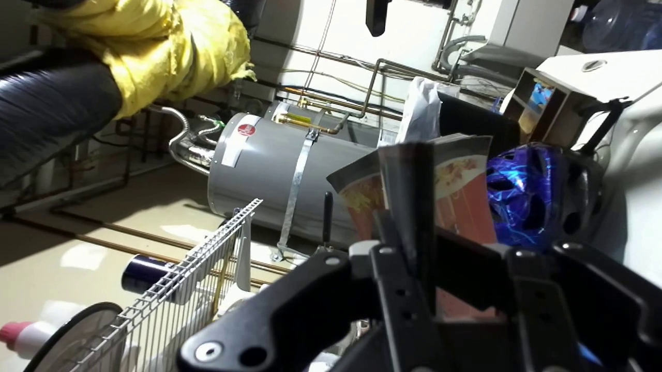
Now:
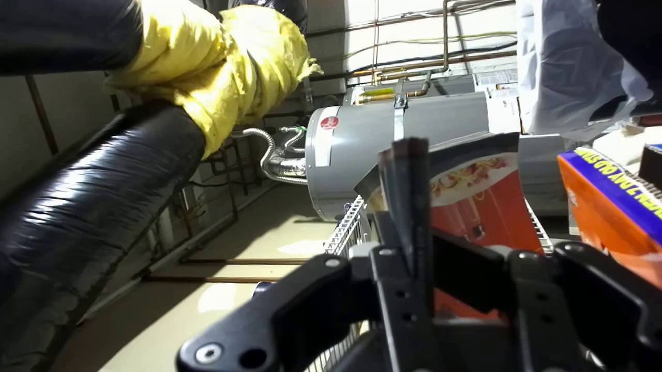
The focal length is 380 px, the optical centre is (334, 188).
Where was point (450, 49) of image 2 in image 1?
[370, 101]
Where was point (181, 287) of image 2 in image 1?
[46, 236]
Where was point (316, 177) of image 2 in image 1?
[218, 173]
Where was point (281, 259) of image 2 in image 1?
[161, 236]
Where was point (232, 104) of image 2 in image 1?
[160, 80]
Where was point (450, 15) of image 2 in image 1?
[379, 73]
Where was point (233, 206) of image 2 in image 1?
[126, 171]
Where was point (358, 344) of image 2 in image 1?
on the gripper
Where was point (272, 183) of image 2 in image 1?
[174, 161]
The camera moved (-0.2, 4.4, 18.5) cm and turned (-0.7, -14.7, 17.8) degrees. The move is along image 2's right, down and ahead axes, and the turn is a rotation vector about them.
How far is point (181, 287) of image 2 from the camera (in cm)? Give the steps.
In image 1: (46, 236)
Lens distortion: small
With the camera's turn undone = (46, 236) rotated by (0.7, 14.7, -17.8) degrees = (199, 286)
Shift in x = 199 - 181 = 18 px
Pixels from centre = 199 - 334 = -135 px
Depth = (focal length * move right - pixels from centre * move ahead) / shift = (380 * (-0.2) - (-135) * 18.5) / 18 = (-76 - (-2497.5)) / 18 = 2421.5 / 18 = 134.5 cm
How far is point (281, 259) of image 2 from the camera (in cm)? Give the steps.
In image 1: (161, 236)
Lens distortion: small
With the camera's turn undone = (161, 236) rotated by (0.7, 14.7, -17.8) degrees = (287, 261)
Shift in x = 287 - 281 = 6 px, too small to triangulate
Estimated depth ≈ 147.4 cm
